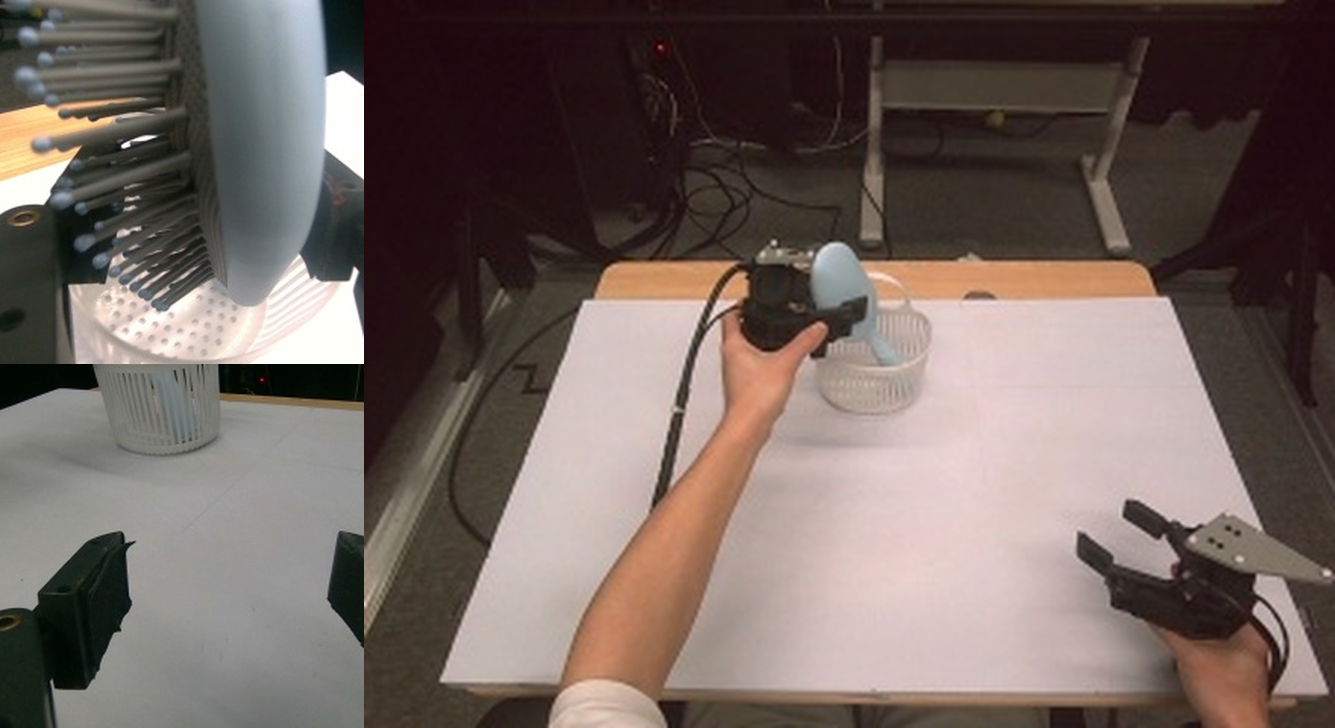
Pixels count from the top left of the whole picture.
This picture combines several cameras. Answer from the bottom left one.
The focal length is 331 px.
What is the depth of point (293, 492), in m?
0.262
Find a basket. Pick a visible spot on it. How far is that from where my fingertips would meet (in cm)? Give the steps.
Where the fingertips would meet: at (229, 564), depth ≈ 11.2 cm
Basket: at (158, 410), depth ≈ 30.3 cm
Ahead = object depth - fingertip depth = 30.3 - 11.2 = 19.1 cm
Right of the fingertips ≈ -5.0 cm
Down from the fingertips ≈ -13.1 cm
Distance = √(ahead² + right² + down²) = √(19.1² + (-5.0)² + (-13.1)²) = 23.7 cm
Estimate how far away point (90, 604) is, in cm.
7.0
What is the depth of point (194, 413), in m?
0.319
